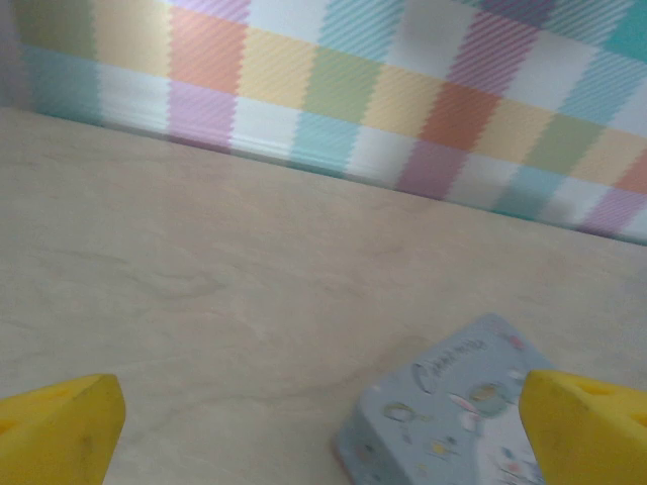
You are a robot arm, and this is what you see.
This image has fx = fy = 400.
[request] In the hand cam, gripper up or down to aim squarely at the tin located at (455, 403)?
[reply] down
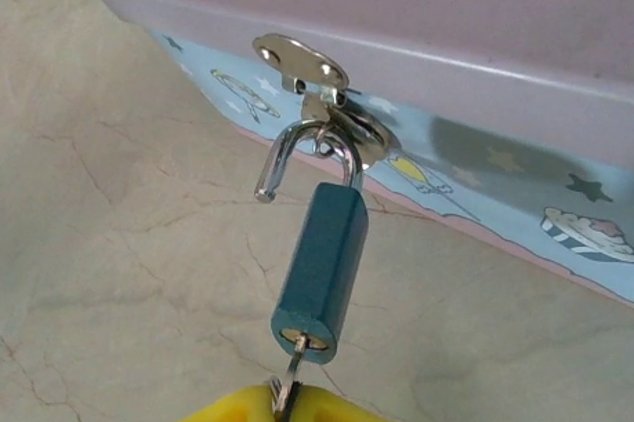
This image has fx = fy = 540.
[request] In the hand cam, gripper up or down to aim squarely at the Cinnamoroll tin located at (502, 7)?
[reply] up
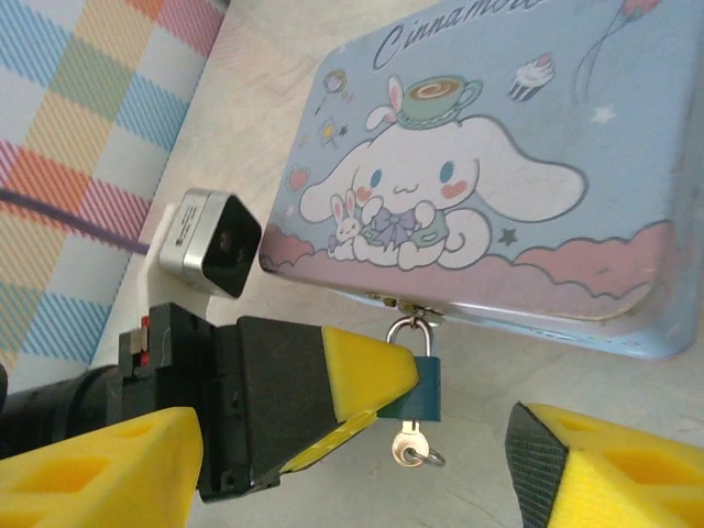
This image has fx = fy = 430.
[request] In the hand cam, gripper up or down to aim squarely at the silver key located at (406, 448)?
[reply] down
